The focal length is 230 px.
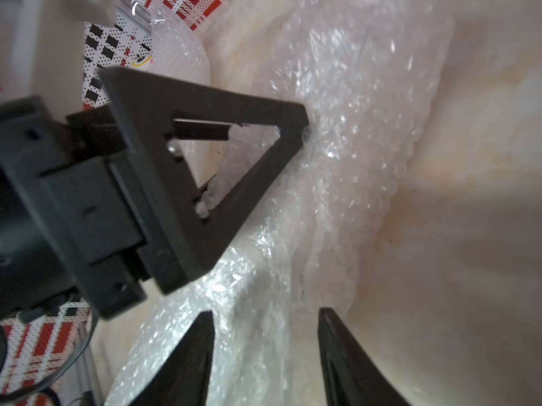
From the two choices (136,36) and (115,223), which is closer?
(115,223)

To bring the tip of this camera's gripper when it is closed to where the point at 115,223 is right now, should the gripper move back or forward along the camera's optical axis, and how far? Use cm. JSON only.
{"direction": "back", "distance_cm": 2.8}

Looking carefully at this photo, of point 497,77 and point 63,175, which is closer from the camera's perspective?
point 63,175

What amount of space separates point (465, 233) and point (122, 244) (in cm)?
15.1

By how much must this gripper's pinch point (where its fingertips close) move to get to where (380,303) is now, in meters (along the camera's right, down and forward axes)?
(0.067, 0.005, 0.040)

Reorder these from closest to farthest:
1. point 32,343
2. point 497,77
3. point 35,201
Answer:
point 35,201 → point 497,77 → point 32,343

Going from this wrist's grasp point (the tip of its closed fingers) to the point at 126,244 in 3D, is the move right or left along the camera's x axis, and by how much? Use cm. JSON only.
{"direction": "left", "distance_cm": 4.3}

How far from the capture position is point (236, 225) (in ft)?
0.299

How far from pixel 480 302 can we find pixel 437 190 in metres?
0.053

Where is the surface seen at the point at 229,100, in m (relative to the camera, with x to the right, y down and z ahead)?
(-0.017, -0.038, 0.089)

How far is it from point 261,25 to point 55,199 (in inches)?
14.20

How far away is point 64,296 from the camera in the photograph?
10.1 centimetres

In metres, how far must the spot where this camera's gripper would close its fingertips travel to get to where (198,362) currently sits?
0.028

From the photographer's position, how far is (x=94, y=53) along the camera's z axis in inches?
21.13

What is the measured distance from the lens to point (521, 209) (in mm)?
106

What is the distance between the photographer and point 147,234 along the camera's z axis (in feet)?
0.233

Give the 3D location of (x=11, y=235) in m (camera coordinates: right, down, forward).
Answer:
(-0.094, 0.011, 0.079)

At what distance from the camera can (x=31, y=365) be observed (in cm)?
51.7

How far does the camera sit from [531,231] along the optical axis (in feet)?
0.338

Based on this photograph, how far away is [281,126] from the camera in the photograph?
0.341ft

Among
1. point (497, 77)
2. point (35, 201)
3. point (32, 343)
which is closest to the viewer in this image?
point (35, 201)

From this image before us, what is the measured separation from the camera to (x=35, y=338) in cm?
51.8

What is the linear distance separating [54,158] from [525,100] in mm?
194

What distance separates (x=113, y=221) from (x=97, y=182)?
0.012m

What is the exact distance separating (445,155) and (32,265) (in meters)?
0.199

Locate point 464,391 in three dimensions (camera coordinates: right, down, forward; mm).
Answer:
(86, 79, 105)
